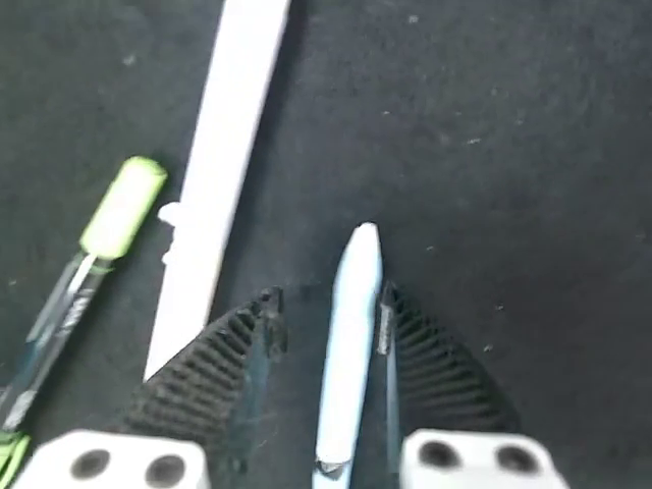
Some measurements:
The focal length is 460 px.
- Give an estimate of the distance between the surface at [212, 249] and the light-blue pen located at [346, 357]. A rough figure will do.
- 5 cm
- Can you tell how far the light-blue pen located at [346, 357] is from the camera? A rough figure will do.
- 13 cm
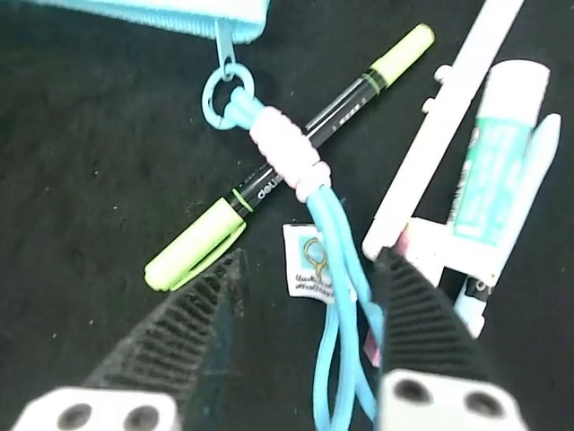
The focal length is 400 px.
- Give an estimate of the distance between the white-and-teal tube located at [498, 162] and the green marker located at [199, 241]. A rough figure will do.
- 12 cm
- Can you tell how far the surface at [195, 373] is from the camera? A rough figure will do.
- 9 cm
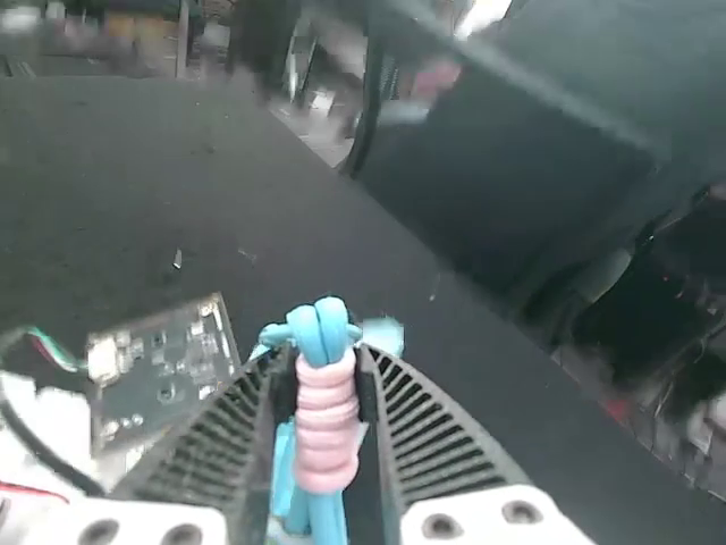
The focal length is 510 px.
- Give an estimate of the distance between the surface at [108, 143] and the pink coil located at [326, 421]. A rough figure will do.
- 49 cm
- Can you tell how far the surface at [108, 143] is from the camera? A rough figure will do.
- 51 cm
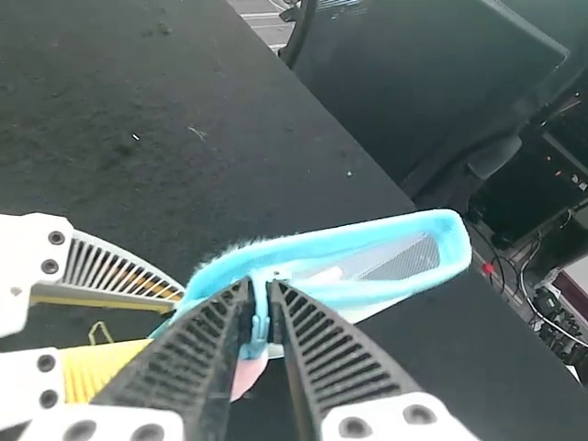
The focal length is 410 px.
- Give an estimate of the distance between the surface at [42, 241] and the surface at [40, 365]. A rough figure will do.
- 5 cm
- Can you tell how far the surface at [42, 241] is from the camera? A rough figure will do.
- 15 cm
